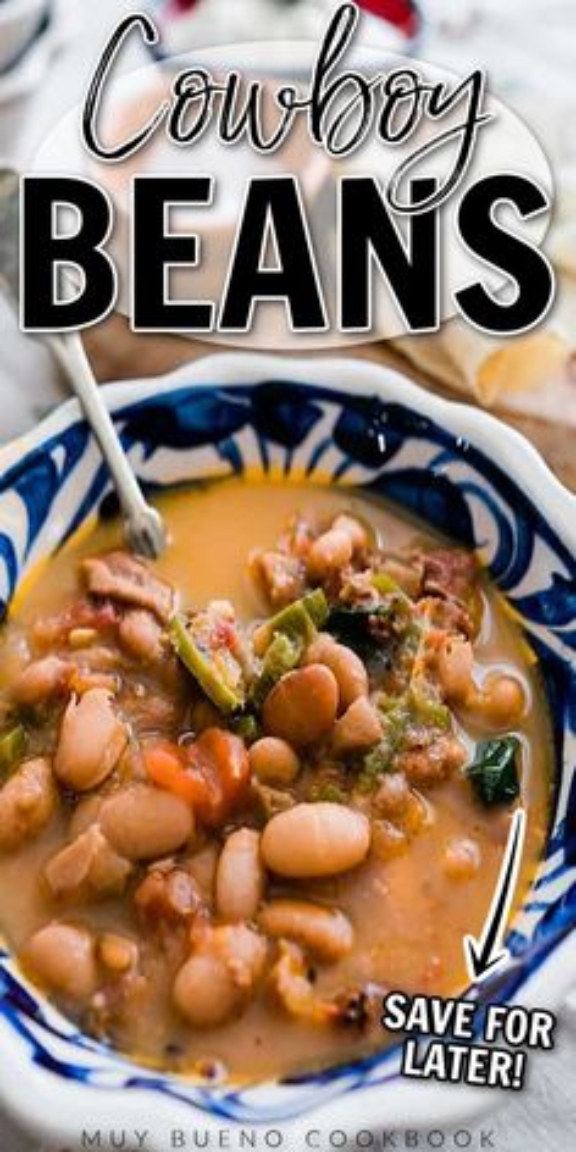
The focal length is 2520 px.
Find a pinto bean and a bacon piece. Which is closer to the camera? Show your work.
Pinto bean: at (316, 840), depth: about 36.1 cm
Bacon piece: at (128, 582), depth: about 40.4 cm
Depths: 36.1 < 40.4
Closer to the camera: pinto bean
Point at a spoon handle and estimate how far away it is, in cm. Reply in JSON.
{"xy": [111, 447], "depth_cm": 41.1}
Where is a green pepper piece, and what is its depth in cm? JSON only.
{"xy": [208, 662], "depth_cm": 38.3}
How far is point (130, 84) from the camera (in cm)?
45.3
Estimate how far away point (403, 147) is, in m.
0.44
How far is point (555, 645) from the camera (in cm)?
39.5
